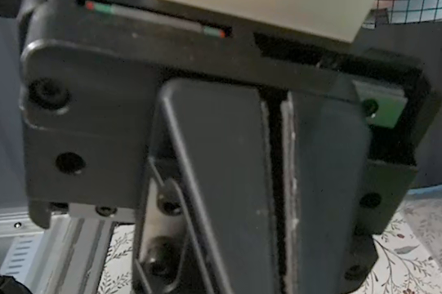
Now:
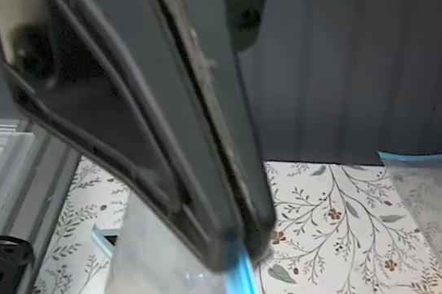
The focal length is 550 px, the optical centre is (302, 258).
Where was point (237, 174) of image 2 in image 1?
moved
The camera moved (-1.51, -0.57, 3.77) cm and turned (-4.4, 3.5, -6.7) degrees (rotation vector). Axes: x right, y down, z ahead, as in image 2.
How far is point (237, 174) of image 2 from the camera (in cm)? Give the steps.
Same point in image 1: it moved, so can't triangulate
Depth by eye: about 8.6 cm
